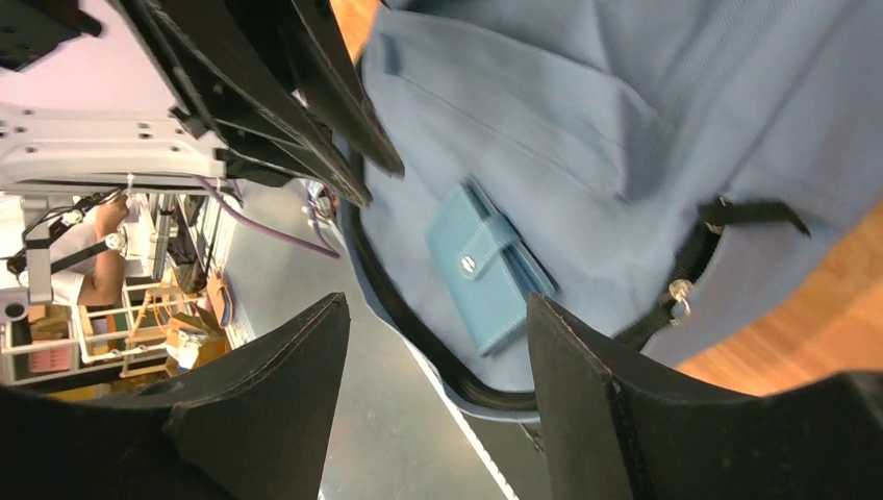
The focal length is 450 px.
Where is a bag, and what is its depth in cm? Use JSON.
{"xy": [663, 138], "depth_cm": 19.7}
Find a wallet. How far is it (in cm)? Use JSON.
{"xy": [492, 271], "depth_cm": 29.1}
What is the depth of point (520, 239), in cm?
28.0
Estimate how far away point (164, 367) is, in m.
3.57
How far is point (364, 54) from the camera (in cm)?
36.0
